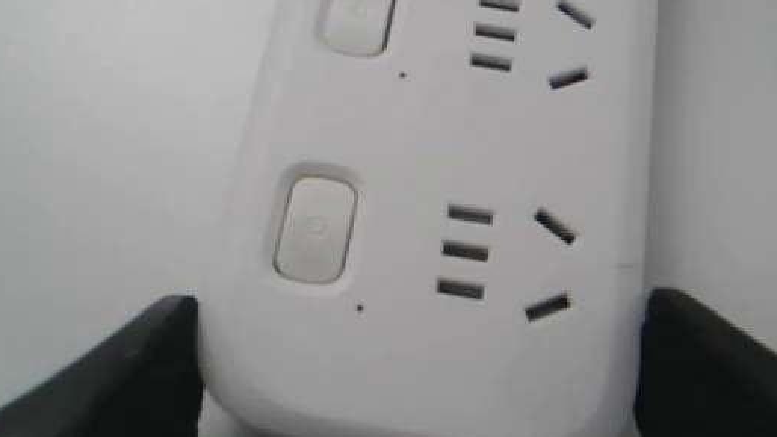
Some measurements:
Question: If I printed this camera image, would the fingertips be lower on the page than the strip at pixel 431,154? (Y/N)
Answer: Y

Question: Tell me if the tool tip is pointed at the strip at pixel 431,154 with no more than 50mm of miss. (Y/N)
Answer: Y

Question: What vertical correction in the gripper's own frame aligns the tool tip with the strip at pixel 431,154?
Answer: 33mm up

